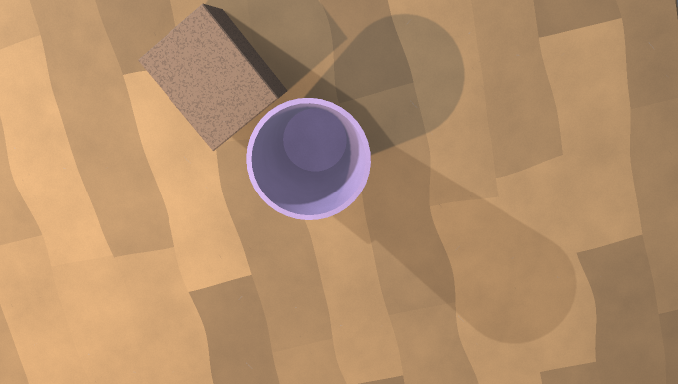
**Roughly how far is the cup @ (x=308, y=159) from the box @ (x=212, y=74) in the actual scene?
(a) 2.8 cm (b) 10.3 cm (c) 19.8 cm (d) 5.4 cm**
b

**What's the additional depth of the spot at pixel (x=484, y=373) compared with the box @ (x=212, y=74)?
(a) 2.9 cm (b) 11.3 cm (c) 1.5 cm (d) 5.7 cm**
b

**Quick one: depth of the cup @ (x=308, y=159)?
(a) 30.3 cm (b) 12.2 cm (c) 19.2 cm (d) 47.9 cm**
d

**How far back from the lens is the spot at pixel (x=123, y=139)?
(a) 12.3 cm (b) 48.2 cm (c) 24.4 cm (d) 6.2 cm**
b

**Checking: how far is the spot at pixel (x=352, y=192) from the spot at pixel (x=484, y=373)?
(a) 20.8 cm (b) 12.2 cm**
a

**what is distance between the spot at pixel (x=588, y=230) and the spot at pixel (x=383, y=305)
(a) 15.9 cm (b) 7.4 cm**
a

